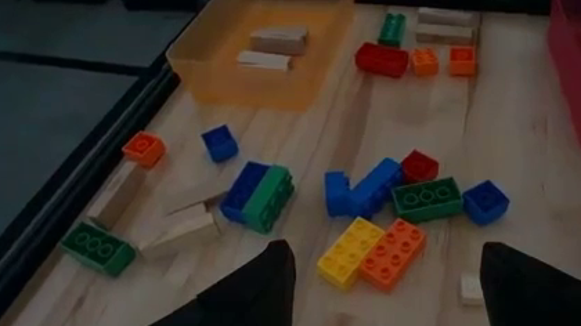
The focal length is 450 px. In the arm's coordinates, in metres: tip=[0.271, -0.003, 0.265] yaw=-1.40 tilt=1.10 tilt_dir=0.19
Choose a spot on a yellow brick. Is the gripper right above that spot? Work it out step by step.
Yellow brick: pixel (339, 261)
Going straight down, the gripper lands: below the picture
Offset right in the picture: about -0.034 m
Offset up in the picture: about 0.164 m
Picture right, in the arm's axes = (cos(yaw), sin(yaw)) = (cos(-1.40), sin(-1.40)) = (0.170, -0.985)
Picture up, in the arm's axes = (-sin(yaw), cos(yaw)) = (0.985, 0.170)
Move = offset right * picture right + offset up * picture up = -0.034 * (0.170, -0.985) + 0.164 * (0.985, 0.170) = (0.156, 0.061) m
Target = tip + move = (0.271, -0.003) + (0.156, 0.061) = (0.427, 0.058) m
Length of the move = sqrt(0.156^2 + 0.061^2) = 0.168 m
Lined up (within 0.02 m)? 0.168 >= 0.02, so no
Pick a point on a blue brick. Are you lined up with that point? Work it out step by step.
Blue brick: pixel (249, 177)
Going straight down, the gripper lands: below the picture
Offset right in the picture: about -0.128 m
Offset up in the picture: about 0.264 m
Picture right, in the arm's axes = (cos(yaw), sin(yaw)) = (cos(-1.40), sin(-1.40)) = (0.170, -0.985)
Picture up, in the arm's axes = (-sin(yaw), cos(yaw)) = (0.985, 0.170)
Move = offset right * picture right + offset up * picture up = -0.128 * (0.170, -0.985) + 0.264 * (0.985, 0.170) = (0.238, 0.171) m
Target = tip + move = (0.271, -0.003) + (0.238, 0.171) = (0.509, 0.168) m
Length of the move = sqrt(0.238^2 + 0.171^2) = 0.293 m
Lined up (within 0.02 m)? 0.293 >= 0.02, so no
